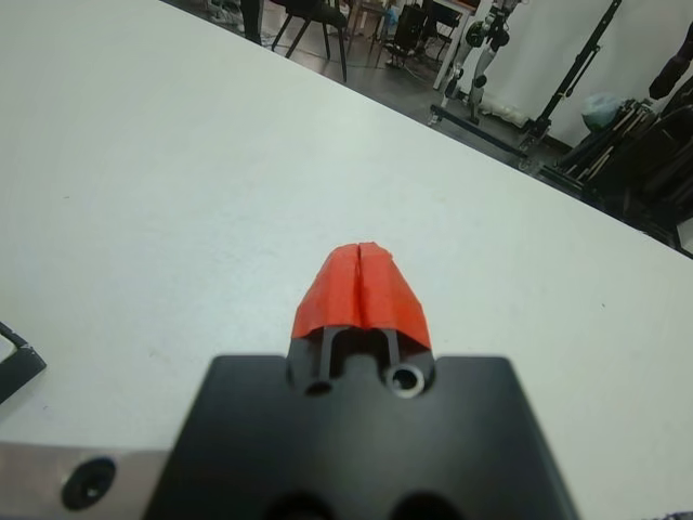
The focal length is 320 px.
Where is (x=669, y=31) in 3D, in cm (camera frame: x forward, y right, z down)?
(217.7, 224.5, -178.0)

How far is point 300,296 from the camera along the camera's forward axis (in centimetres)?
22.5

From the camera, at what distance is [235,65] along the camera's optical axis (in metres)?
0.477

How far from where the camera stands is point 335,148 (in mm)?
385

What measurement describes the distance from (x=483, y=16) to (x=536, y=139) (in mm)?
1133

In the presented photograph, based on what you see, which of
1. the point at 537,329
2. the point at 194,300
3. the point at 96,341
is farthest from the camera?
the point at 537,329

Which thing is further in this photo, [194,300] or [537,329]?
[537,329]

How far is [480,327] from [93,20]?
68.6 centimetres

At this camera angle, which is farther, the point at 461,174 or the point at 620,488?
the point at 461,174

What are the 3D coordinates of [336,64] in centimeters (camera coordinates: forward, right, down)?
(285.0, -18.1, -190.9)

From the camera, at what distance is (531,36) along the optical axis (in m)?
2.643

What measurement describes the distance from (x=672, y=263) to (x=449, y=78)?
10.252 feet

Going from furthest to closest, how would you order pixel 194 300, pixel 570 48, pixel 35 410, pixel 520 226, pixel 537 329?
1. pixel 570 48
2. pixel 520 226
3. pixel 537 329
4. pixel 194 300
5. pixel 35 410

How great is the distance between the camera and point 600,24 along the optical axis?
2.148 metres

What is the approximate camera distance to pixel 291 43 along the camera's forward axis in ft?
8.907

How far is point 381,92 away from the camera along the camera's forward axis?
9.182 feet

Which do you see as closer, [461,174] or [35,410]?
[35,410]

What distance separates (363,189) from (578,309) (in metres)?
0.239

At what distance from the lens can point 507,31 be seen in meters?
2.533

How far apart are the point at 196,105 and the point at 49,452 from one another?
0.364 metres

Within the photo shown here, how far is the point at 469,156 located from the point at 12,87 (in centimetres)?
53.8

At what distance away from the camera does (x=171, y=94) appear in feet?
1.209

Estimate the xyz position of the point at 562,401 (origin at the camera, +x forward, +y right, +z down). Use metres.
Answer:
(0.224, 0.144, 0.084)
